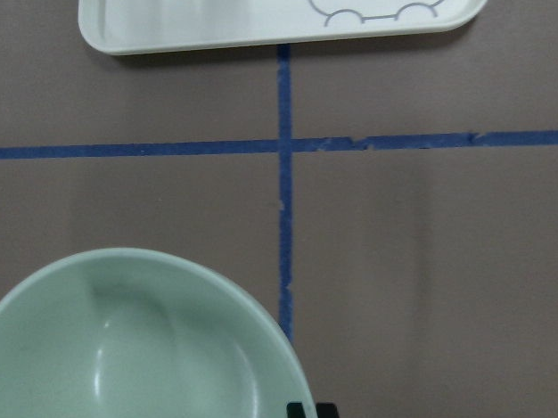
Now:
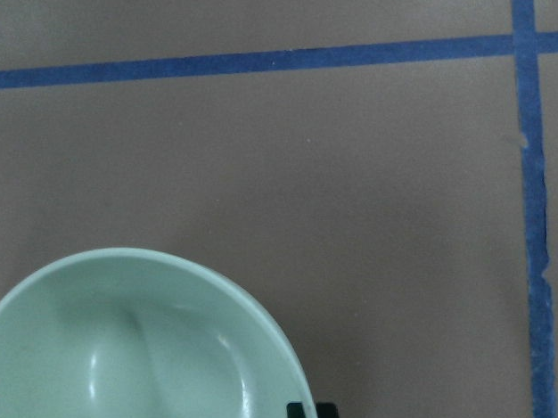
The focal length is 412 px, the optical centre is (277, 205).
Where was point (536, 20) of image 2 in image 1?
[292, 131]
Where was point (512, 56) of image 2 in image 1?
[277, 153]
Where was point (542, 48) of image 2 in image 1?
[294, 148]
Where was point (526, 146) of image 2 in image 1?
[282, 208]
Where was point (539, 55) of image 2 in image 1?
[292, 153]
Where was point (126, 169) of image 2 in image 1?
[55, 215]
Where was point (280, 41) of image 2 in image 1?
[146, 139]
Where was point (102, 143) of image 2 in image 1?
[42, 198]
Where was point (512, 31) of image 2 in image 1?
[277, 137]
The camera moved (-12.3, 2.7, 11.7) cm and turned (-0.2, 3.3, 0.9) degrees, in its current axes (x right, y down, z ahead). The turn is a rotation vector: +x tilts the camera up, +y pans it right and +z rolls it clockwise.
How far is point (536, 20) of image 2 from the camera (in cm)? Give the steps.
Match in image 1: (292, 131)
Lens distortion: small
Corrected for the turn = (292, 131) rotated by (0.2, -3.3, -0.9) degrees = (267, 130)
Shift in x = 267 - 536 = -269 px
Pixels from centre = 267 - 277 = -10 px
Depth = (focal length * move right - pixels from centre * move ahead) / shift = (412 * (-12.3) - (-10) * 11.7) / (-269) = (-5067.6 - (-117)) / (-269) = -4950.6 / (-269) = 18.4 cm
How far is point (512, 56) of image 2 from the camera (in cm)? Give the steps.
Match in image 1: (277, 153)
Lens distortion: small
Corrected for the turn = (277, 153) rotated by (0.2, -3.3, -0.9) degrees = (252, 152)
Shift in x = 252 - 512 = -260 px
Pixels from centre = 252 - 277 = -25 px
Depth = (focal length * move right - pixels from centre * move ahead) / shift = (412 * (-12.3) - (-25) * 11.7) / (-260) = (-5067.6 - (-292.5)) / (-260) = -4775.1 / (-260) = 18.4 cm
